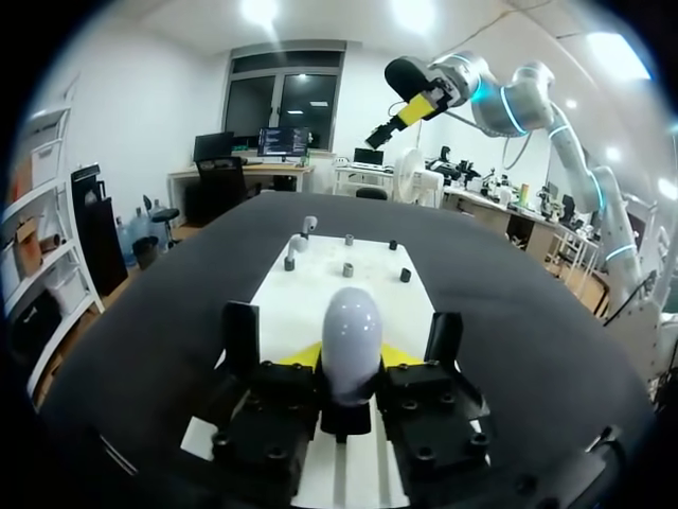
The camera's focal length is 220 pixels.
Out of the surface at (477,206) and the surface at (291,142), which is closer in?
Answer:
the surface at (477,206)
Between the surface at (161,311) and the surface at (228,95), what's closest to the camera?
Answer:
the surface at (161,311)
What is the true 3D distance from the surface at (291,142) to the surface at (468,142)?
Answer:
2.18m
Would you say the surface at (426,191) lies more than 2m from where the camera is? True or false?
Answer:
false
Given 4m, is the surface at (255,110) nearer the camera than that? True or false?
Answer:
true
